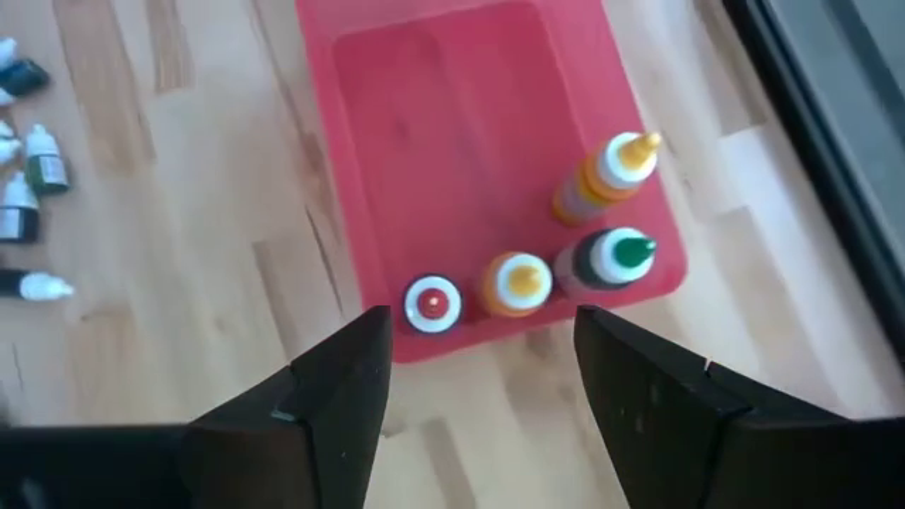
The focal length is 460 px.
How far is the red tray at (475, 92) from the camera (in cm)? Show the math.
True size ≈ 22.8 cm
Edge pixels: (337, 186), (633, 106)
Apparent size = √((633 - 337)² + (186 - 106)²) = 307 px
Distance = focal length × true size / apparent size = 460 × 22.8 / 307 = 34.2 cm
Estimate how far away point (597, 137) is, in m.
0.342
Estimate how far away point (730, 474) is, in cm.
6.2
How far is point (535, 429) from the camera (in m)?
0.310
